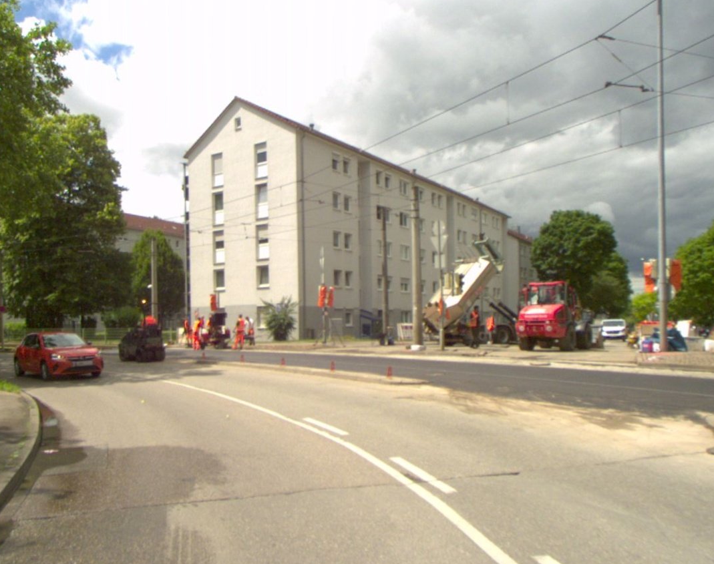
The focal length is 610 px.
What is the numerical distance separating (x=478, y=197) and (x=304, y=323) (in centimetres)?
4037

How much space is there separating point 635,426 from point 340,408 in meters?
4.56

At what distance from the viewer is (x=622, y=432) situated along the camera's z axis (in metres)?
8.55

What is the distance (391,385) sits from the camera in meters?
13.8

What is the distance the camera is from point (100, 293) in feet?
152

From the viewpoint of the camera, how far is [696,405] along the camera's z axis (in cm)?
1066

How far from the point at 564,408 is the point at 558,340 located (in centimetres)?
1395

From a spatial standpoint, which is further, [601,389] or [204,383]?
[204,383]

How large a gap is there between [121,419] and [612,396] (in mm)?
8976

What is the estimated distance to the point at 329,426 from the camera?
30.0 feet

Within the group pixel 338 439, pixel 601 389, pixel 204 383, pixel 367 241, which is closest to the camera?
pixel 338 439

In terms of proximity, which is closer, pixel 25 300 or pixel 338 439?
pixel 338 439

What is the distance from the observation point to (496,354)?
22.4m

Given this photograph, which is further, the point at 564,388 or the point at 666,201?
the point at 666,201

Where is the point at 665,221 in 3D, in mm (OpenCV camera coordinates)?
(9329, -1789, 20674)

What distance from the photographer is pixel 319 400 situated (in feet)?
39.1

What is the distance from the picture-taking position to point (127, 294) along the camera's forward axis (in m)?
47.2

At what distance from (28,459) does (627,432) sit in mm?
7799

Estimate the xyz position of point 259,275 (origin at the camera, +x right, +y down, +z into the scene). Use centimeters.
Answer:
(-689, -36, 4084)

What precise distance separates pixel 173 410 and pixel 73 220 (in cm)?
4119

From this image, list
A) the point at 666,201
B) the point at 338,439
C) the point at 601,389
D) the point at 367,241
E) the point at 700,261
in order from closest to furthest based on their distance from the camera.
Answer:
the point at 338,439 < the point at 601,389 < the point at 666,201 < the point at 367,241 < the point at 700,261

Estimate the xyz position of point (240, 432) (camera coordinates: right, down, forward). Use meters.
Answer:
(-1.85, 2.32, 9.04)

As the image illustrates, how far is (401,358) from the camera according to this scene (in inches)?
884
